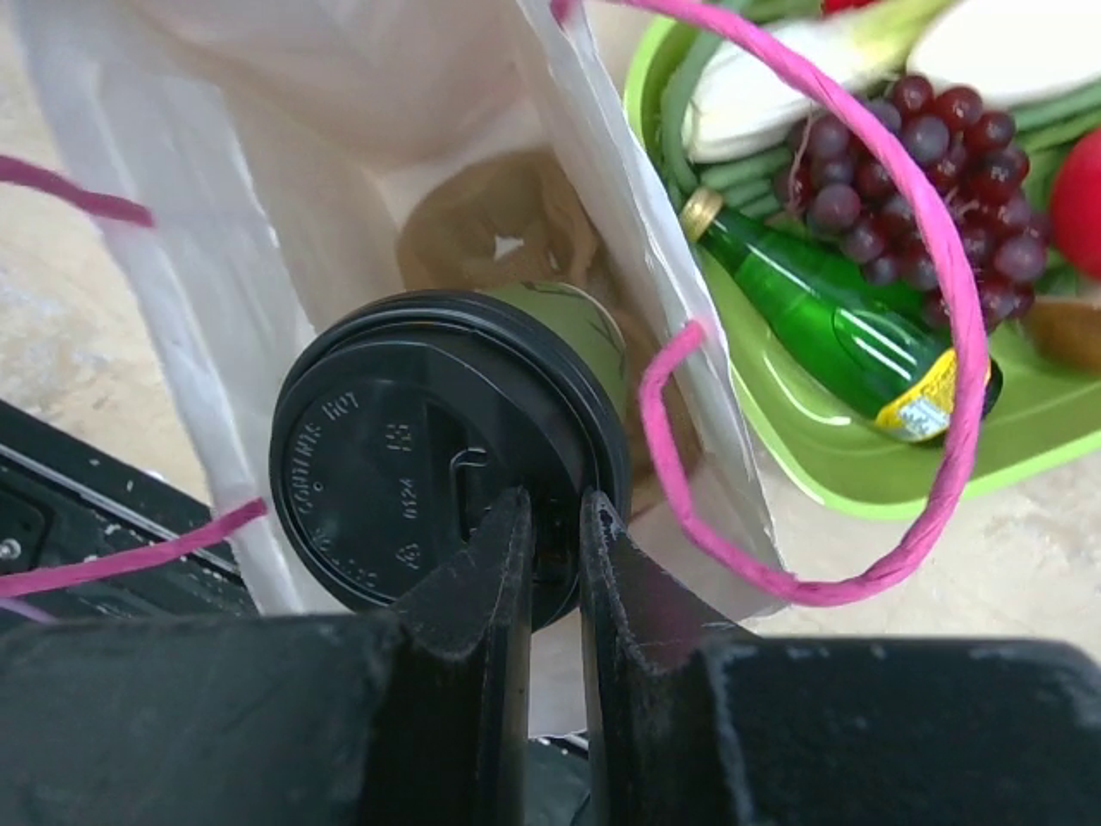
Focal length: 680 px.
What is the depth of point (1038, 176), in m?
0.323
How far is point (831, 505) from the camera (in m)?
0.339
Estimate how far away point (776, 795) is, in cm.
3.0
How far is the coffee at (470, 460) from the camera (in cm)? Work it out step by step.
Actual size ≈ 8.3 cm
Edges: (271, 469), (628, 454)
Size in the image = sqrt((628 - 271)^2 + (469 - 454)^2) = 357 px
Distance = focal length * actual size / size in the image = 680 * 8.3 / 357 = 15.8 cm
